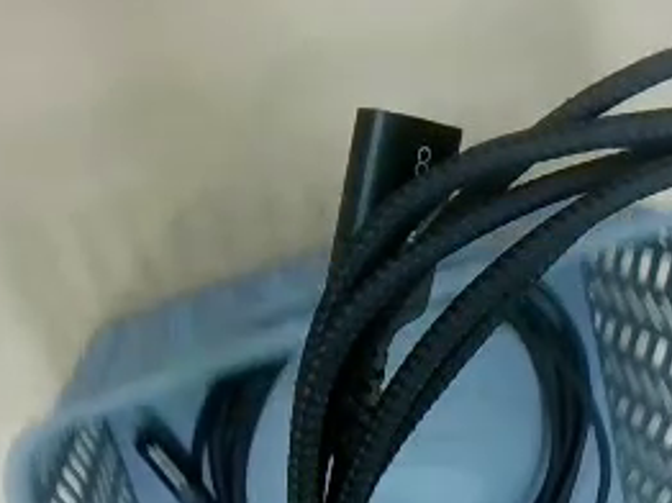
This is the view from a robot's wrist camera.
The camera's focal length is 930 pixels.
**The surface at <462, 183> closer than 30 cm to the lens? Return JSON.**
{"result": true}

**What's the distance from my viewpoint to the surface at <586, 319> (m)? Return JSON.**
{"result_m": 0.374}

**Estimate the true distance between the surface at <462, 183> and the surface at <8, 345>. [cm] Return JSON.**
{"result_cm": 26.0}

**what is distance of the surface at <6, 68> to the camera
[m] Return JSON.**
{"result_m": 0.316}

